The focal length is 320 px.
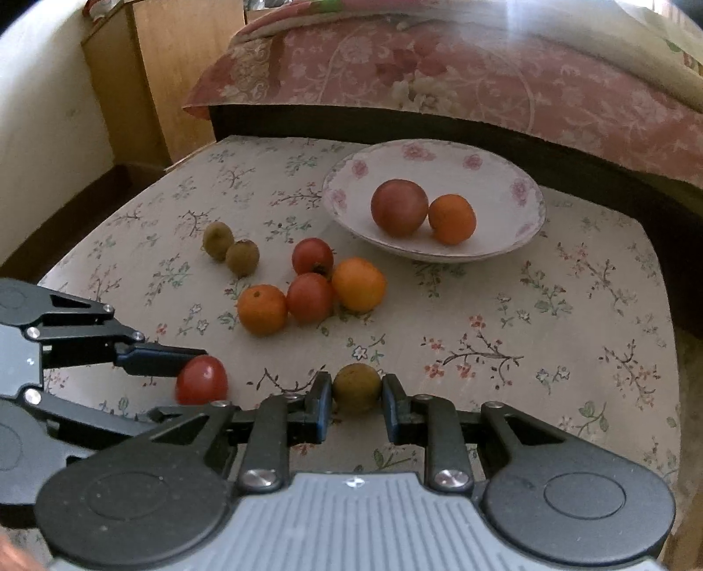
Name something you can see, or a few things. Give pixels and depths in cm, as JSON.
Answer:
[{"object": "small brownish-green kiwi", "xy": [356, 388], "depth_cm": 13.8}, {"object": "pink patterned bedspread", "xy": [440, 79], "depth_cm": 27.3}]

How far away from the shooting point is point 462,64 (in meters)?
0.254

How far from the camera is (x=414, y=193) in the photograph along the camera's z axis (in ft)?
0.716

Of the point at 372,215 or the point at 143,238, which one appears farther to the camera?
the point at 143,238

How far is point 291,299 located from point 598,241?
26.7 cm

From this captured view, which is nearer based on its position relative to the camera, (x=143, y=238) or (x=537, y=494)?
(x=537, y=494)

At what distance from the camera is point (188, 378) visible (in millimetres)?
152

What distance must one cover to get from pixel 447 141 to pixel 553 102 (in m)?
0.123

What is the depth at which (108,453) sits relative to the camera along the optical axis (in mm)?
51

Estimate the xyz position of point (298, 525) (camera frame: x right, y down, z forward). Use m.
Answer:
(-0.009, 0.034, 0.042)

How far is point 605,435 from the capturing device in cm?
13.3

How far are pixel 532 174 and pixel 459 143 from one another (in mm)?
84

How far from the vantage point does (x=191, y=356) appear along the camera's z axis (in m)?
0.166

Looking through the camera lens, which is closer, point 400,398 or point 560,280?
point 400,398

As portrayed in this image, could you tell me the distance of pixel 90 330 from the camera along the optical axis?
0.401 feet

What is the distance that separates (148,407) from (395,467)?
150mm

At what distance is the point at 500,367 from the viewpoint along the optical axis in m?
0.172

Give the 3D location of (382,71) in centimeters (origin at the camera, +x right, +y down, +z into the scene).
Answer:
(3.1, -25.8, 29.6)
